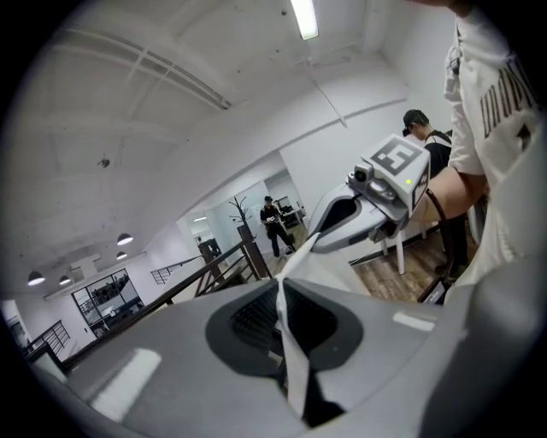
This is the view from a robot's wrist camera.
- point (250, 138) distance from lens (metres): 1.907
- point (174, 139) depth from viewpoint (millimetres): 2018
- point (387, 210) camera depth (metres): 0.131
